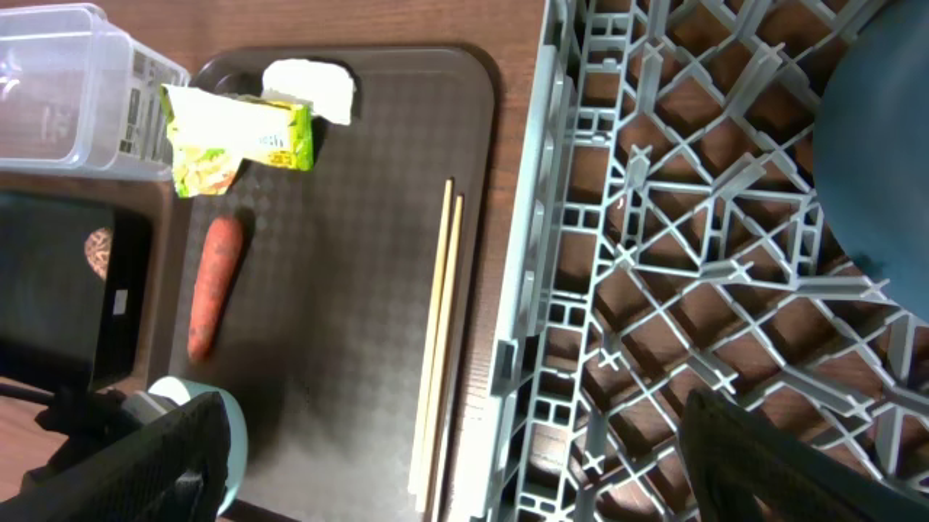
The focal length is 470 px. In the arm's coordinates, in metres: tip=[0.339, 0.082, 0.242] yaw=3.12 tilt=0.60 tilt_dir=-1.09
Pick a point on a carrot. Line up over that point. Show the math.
Carrot: at (224, 239)
Going straight down, the gripper lands at: (570, 339)
Gap right in the image ≈ -0.287 m
Gap up in the image ≈ 0.076 m
Image right, in the arm's axes = (cos(yaw), sin(yaw)) = (cos(3.12), sin(3.12)) = (-1.000, 0.022)
Image up, in the arm's axes = (-sin(yaw), cos(yaw)) = (-0.022, -1.000)
Move = gap right * image right + gap up * image up = -0.287 * (-1.000, 0.022) + 0.076 * (-0.022, -1.000) = (0.285, -0.082) m
Target = tip + move = (0.339, 0.082) + (0.285, -0.082) = (0.624, 0.000) m
Distance to move = sqrt(0.285^2 + (-0.082)^2) = 0.297 m
Lined up to begin with (within 0.02 m)? 0.297 >= 0.02, so no
